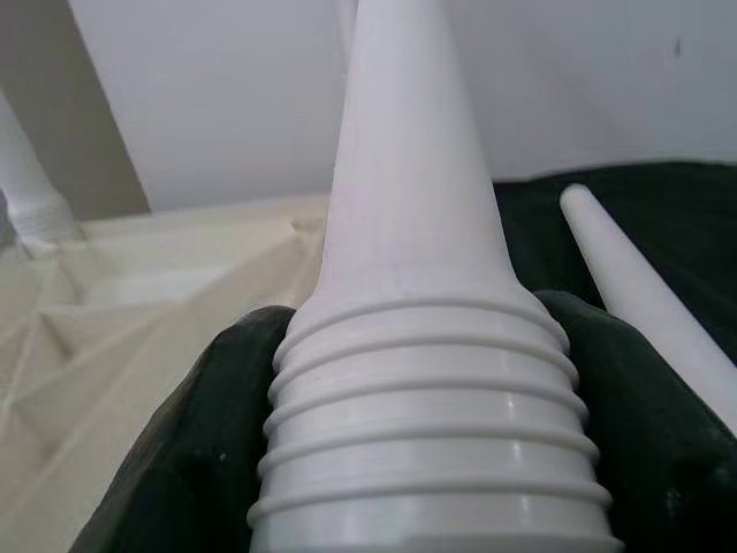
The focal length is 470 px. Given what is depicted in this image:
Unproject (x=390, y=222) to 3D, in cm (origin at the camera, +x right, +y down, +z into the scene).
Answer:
(0.4, -0.8, 7.8)

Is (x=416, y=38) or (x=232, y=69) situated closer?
(x=416, y=38)

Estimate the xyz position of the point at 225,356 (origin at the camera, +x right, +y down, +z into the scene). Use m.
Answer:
(-0.021, 0.013, 0.069)

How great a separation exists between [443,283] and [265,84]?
15.46 inches

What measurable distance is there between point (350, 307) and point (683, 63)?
45.1 centimetres

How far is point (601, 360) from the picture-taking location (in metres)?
0.066

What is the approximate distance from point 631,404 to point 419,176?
4.9 cm

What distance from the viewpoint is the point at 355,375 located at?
2.33 inches

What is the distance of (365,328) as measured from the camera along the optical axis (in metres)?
0.061

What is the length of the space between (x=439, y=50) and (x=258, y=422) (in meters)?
0.097

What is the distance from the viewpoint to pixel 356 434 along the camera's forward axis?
0.055 m

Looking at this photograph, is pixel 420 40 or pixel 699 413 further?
pixel 420 40

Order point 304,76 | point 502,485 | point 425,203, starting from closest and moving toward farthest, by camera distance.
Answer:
point 502,485, point 425,203, point 304,76

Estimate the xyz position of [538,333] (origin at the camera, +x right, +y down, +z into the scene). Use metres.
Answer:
(0.023, 0.009, 0.064)

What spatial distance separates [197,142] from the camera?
0.435m

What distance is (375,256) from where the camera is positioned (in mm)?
74

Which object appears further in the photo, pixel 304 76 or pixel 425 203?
pixel 304 76

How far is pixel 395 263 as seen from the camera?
0.072m

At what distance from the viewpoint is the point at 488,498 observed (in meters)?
0.055

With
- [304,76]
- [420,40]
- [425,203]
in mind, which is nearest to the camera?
[425,203]

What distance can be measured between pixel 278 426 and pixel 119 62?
465mm

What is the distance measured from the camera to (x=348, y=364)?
0.060 metres
